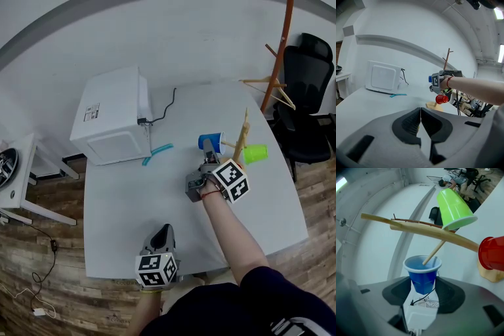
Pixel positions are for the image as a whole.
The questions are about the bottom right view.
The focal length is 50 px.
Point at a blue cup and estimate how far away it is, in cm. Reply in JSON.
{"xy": [423, 274], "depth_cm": 6.7}
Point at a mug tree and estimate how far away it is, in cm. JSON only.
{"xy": [431, 232], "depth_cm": 8.6}
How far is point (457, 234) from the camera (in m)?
0.41
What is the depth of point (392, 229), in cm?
9.8
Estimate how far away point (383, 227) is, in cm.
85.1
